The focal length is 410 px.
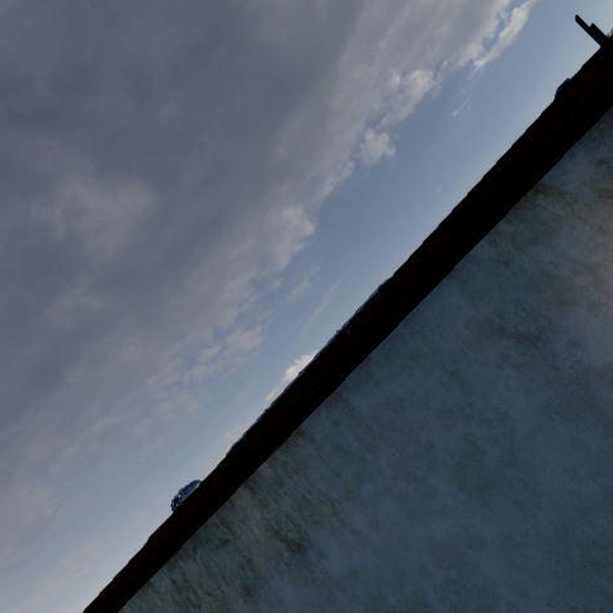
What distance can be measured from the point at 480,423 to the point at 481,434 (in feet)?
0.25

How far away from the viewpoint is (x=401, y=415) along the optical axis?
3027mm

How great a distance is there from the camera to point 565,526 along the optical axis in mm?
2639

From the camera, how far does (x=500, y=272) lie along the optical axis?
263 centimetres

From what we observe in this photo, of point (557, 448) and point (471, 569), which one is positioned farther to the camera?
point (471, 569)

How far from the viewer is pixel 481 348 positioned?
2.74 m

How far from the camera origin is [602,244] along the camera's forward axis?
93.5 inches

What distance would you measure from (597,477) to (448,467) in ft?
2.83

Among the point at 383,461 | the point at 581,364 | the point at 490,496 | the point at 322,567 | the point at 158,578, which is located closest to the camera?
the point at 581,364

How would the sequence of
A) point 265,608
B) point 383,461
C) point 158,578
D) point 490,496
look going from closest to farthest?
1. point 490,496
2. point 383,461
3. point 265,608
4. point 158,578

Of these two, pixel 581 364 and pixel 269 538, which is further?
pixel 269 538

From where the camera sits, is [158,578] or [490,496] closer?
[490,496]

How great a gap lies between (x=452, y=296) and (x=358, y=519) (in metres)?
1.86

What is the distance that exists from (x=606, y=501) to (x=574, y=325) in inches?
41.9

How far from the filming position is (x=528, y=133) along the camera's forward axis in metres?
2.40

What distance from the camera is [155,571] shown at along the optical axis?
13.9ft

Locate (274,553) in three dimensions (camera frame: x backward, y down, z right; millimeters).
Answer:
(-3640, 2080, -260)

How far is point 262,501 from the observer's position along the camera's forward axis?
12.0 feet

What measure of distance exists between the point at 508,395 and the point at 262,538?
7.94ft

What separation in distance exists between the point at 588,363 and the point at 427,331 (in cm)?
96

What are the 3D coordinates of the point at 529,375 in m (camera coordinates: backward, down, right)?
(-2.63, 0.43, 1.43)

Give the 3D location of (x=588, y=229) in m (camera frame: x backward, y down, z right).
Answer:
(-2.40, -0.47, 1.70)

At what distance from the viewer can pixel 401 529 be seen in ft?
10.2
